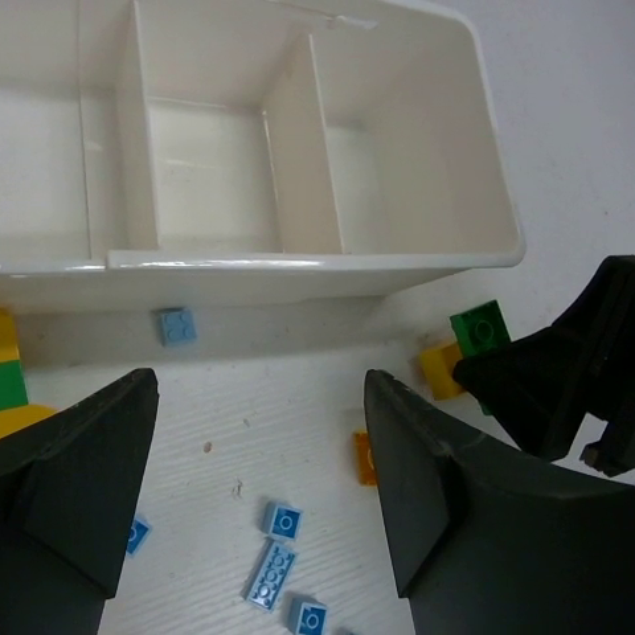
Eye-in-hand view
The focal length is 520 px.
(1) If you covered the right half of this photo with your hand, would most of the yellow brick at 438,360 still be visible?
Solution: no
(2) If the arm reached for the image centre instead of the tiny light blue brick at 176,320, which way would it need to shift to reach the tiny light blue brick at 176,320, left or right?
Solution: left
(3) Viewing this photo the right way up, on which side of the blue lego at 279,558 does the yellow brick at 438,360 appear: right or left?
Solution: right
(4) To slide the tiny light blue brick at 176,320 toward the centre of the photo, which side of it should you push on, right or left?
Solution: left
